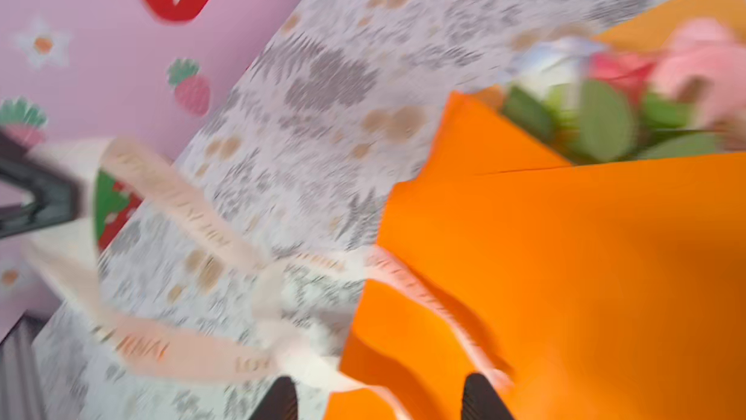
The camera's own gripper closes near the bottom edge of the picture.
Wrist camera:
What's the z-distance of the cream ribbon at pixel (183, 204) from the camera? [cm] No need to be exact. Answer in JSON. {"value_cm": 19}
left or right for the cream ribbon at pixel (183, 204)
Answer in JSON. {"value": "left"}
